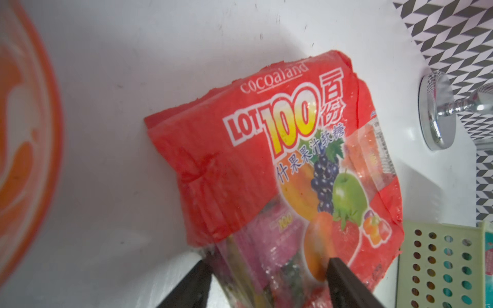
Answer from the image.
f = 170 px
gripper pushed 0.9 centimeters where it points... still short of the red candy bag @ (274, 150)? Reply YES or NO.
YES
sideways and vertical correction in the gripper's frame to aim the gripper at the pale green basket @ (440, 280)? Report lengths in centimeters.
right 22.7 centimeters, down 13.1 centimeters
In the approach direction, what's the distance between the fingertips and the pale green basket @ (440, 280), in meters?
0.068 meters
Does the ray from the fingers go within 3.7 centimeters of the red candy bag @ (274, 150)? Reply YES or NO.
NO
